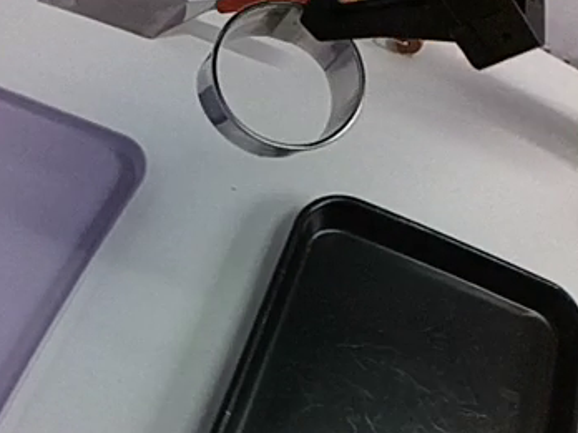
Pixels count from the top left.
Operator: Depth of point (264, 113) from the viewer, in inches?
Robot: 9.6
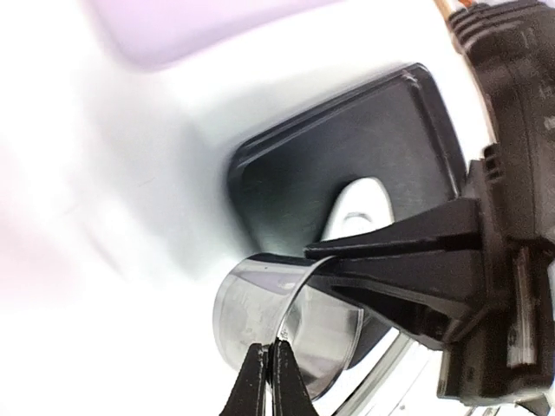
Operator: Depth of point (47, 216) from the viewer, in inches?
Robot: 6.6
